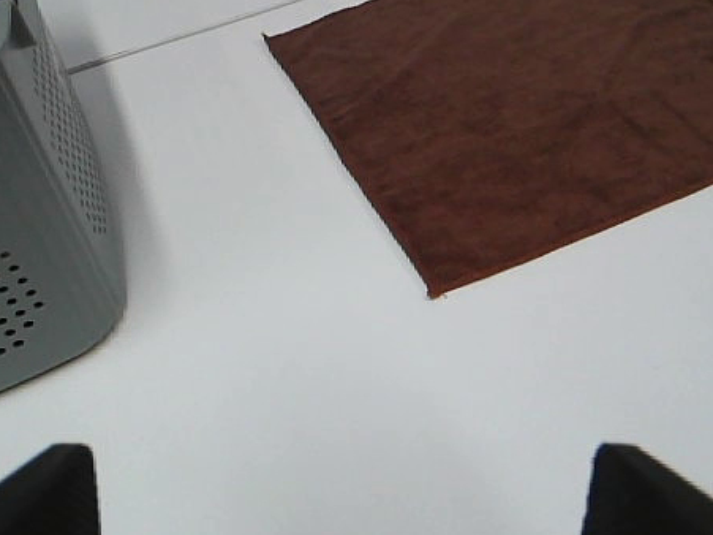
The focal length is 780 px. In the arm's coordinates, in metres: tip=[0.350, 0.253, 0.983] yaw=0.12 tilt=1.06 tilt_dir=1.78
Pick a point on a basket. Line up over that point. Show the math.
Basket: pixel (0, 285)
Going straight down, the gripper lands: below the image
Offset right in the image ≈ -0.199 m
Offset up in the image ≈ 0.207 m
Image right, in the arm's axes = (cos(yaw), sin(yaw)) = (cos(0.12), sin(0.12)) = (0.993, 0.120)
Image up, in the arm's axes = (-sin(yaw), cos(yaw)) = (-0.120, 0.993)
Move = offset right × image right + offset up × image up = -0.199 × (0.993, 0.120) + 0.207 × (-0.120, 0.993) = (-0.222, 0.182) m
New position = tip + move = (0.350, 0.253) + (-0.222, 0.182) = (0.128, 0.435) m
Length of the move = √((-0.222)² + 0.182²) = 0.287 m
Already lined up (within 0.02 m)? 0.287 ≥ 0.02, so no
